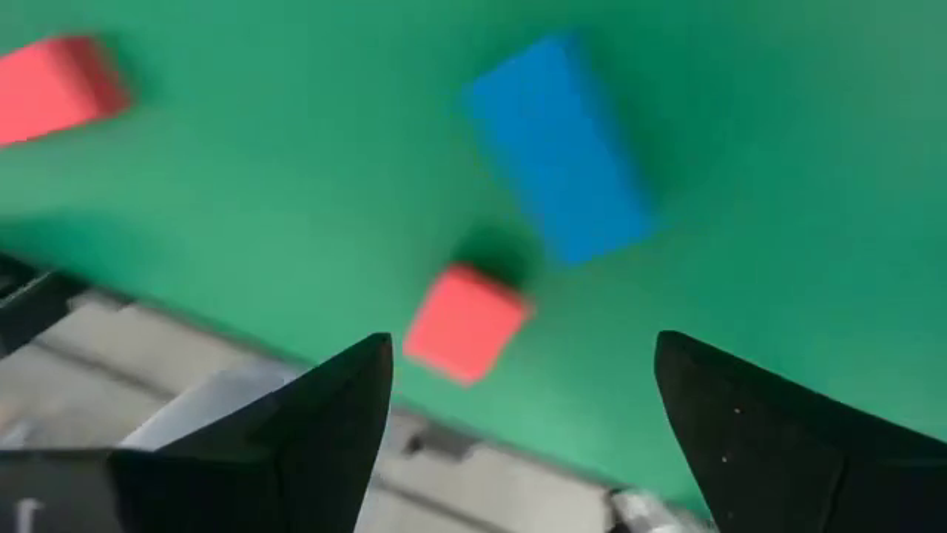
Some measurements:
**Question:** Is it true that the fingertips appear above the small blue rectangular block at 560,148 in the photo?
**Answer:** No

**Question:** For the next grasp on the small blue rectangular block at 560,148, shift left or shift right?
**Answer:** Right

